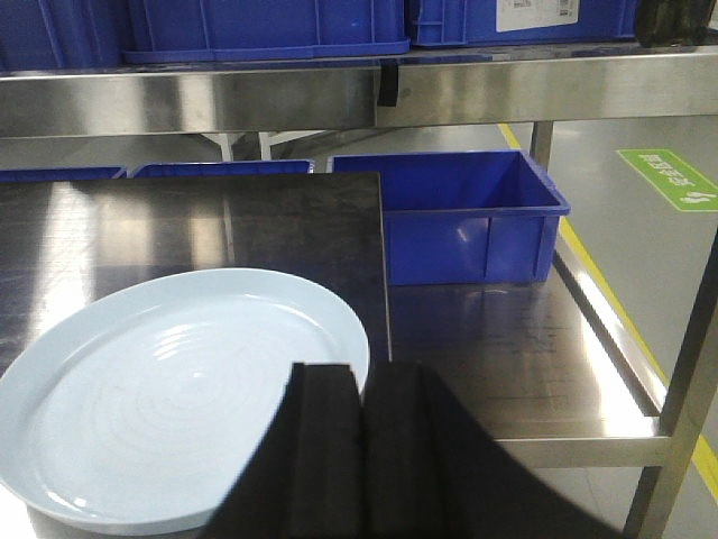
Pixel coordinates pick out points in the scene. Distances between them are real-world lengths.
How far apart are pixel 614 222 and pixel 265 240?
6.454 feet

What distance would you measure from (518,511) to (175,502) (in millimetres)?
205

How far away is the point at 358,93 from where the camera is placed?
541 millimetres

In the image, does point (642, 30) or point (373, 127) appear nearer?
point (373, 127)

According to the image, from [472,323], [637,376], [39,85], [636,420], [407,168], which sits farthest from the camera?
[407,168]

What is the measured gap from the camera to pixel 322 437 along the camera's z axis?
0.09 m

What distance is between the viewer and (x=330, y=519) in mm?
73

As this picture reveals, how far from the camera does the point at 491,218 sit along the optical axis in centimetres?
109.4

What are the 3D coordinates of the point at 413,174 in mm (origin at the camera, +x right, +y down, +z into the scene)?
(137, -192, 1369)

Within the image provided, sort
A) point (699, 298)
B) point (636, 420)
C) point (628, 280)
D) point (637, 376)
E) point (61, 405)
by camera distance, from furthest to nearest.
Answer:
point (628, 280)
point (637, 376)
point (636, 420)
point (699, 298)
point (61, 405)

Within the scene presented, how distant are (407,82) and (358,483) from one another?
0.50 metres

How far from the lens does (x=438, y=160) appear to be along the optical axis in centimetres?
135.1

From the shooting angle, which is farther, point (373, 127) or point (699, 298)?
point (699, 298)

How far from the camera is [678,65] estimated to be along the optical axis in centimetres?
51.0

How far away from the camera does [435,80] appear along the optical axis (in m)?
0.53

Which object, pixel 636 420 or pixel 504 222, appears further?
pixel 504 222

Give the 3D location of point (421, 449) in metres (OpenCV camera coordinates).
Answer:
(0.010, 0.032, 0.089)

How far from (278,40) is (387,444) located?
2.258 feet

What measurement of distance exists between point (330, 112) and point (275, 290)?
0.25 meters

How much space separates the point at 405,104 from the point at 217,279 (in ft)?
0.92

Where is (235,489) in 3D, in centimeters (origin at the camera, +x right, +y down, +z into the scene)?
(-1.7, 3.4, 7.9)

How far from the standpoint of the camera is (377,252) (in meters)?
0.43

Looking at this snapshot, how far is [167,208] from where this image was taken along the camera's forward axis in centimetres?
52.1
